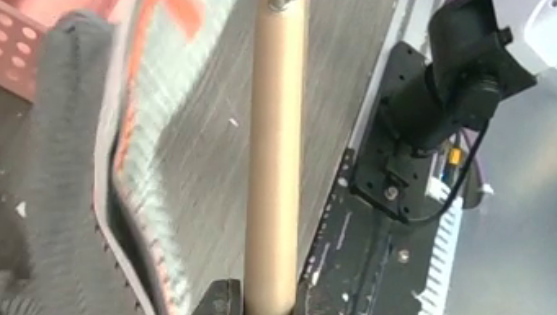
Give me the depth of point <539, 95>. (Unit: cm)
82.0 cm

Distance of point <219, 232> from the lens, in cm?
50.5 cm

Point <433, 98> — depth, in cm?
59.9 cm

Roughly how much farther back than point <482, 17> is point <366, 82>, in cm?
12.7 cm

How far is point <410, 124> from where the picture was taken, in cm?
62.1 cm

Tell me the distance between point <219, 232> and point <410, 124>. (Unit: cm)
21.2 cm

